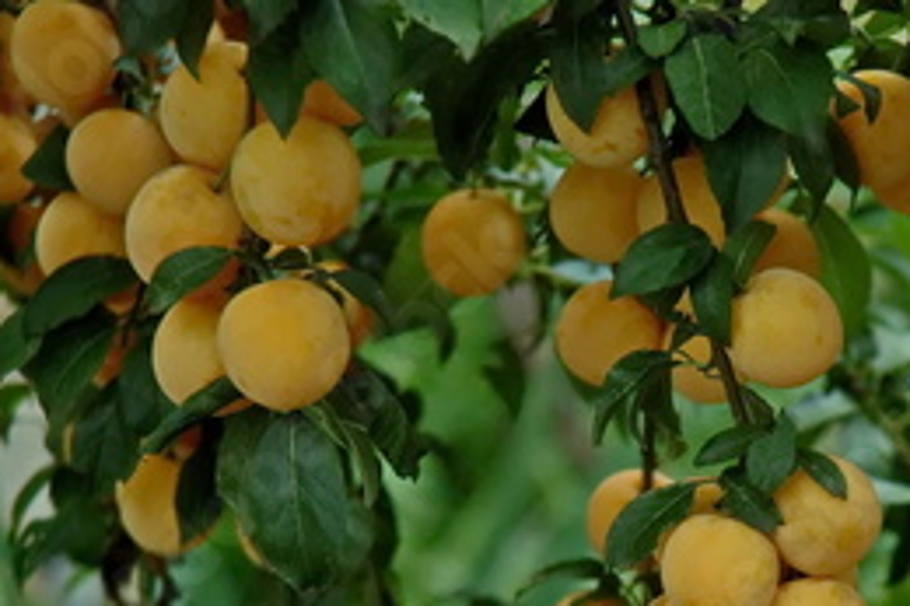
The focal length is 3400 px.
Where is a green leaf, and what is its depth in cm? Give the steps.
Pixel: (295, 499)
Opposite edges: (243, 415), (344, 576)
Size in the image = sqrt((344 - 243)**2 + (576 - 415)**2) = 190 px
Actual size ~ 4.5 cm
Distance = focal length * actual size / size in the image = 3400 * 4.5 / 190 = 80.5 cm
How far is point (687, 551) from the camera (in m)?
0.787
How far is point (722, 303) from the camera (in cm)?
79.6
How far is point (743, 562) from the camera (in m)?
0.781
